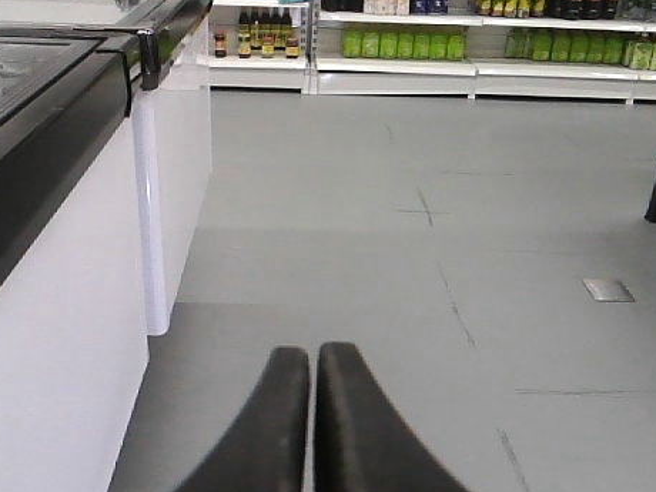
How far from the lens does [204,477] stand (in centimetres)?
7.9

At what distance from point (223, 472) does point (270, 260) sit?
2.06 metres

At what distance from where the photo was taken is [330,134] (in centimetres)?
324.8

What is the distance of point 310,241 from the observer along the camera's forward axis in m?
2.26

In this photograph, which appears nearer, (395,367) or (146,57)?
(146,57)

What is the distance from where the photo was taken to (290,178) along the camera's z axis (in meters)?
2.74

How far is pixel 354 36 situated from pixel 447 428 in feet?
9.36

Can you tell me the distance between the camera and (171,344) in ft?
5.68

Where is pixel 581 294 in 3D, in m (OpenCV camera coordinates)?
(0.725, 0.138, 2.053)

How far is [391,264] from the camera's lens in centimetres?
215.5

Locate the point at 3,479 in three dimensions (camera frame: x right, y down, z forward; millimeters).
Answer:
(-248, 178, 547)

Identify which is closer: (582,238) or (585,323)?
(585,323)

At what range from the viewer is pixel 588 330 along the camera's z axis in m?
1.89

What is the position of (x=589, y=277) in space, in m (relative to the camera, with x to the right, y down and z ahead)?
(0.783, 0.093, 2.145)

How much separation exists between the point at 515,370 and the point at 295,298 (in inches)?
23.72

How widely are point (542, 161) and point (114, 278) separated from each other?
251.7cm

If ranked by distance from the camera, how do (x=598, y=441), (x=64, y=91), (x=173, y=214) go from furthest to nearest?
(x=598, y=441), (x=173, y=214), (x=64, y=91)

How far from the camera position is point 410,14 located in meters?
3.81

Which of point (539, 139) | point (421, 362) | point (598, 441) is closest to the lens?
point (598, 441)

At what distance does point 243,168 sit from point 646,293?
153.0 centimetres

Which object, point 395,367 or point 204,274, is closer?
point 395,367

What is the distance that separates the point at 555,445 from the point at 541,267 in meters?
0.80

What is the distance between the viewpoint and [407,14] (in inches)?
149.04
